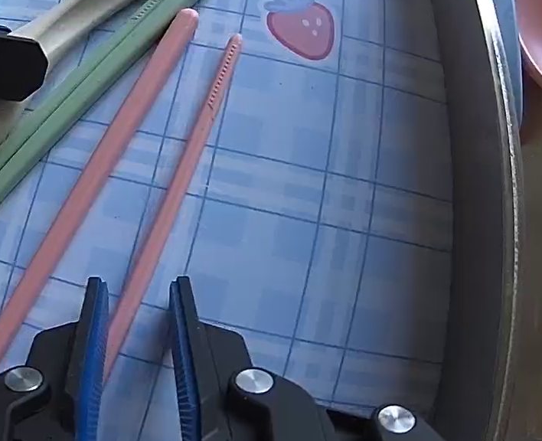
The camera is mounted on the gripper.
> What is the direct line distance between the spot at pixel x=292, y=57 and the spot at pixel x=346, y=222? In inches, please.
Going straight from the spot at pixel x=292, y=57 to the spot at pixel x=346, y=222 covers 2.2 inches.
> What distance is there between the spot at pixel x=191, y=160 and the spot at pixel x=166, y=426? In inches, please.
The 3D distance between the spot at pixel x=191, y=160 and the spot at pixel x=166, y=426 comes to 3.1 inches.
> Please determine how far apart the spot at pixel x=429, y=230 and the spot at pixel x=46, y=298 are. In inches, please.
The spot at pixel x=429, y=230 and the spot at pixel x=46, y=298 sit about 4.7 inches from each other.
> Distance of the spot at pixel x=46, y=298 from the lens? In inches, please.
The spot at pixel x=46, y=298 has a depth from the camera of 5.0 inches.
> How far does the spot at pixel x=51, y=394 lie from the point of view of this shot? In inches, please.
From the lens, the spot at pixel x=51, y=394 is about 2.9 inches away.
